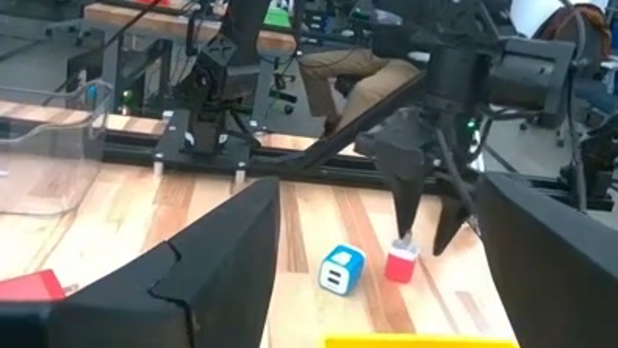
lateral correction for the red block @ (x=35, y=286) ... Left 246 mm.
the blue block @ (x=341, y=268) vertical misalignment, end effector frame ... Down 252 mm.
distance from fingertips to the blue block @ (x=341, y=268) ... 397 mm.
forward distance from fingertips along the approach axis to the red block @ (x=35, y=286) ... 220 mm.
